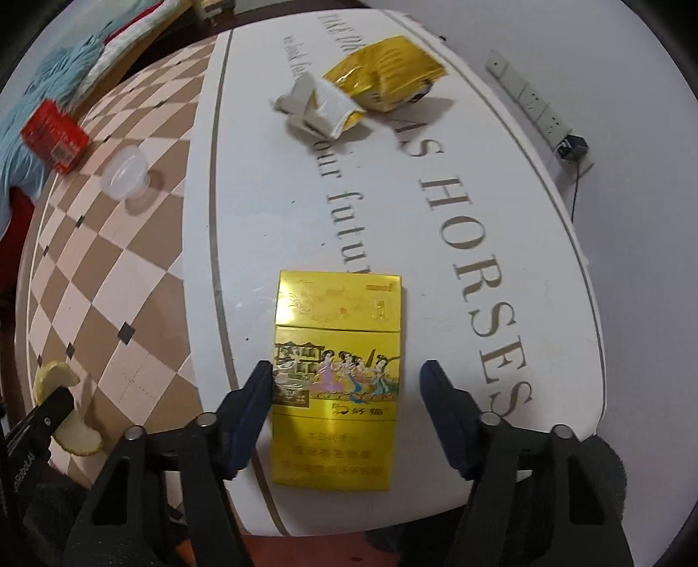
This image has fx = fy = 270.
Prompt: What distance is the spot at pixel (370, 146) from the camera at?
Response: Estimated at 151 millimeters.

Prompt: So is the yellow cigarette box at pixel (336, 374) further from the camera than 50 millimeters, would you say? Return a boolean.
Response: true

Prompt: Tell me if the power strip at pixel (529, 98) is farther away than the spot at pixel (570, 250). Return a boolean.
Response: true

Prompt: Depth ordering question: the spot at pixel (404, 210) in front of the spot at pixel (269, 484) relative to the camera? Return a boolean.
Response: false

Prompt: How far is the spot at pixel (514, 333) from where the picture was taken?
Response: The camera is 124 millimeters from the spot at pixel (514, 333).

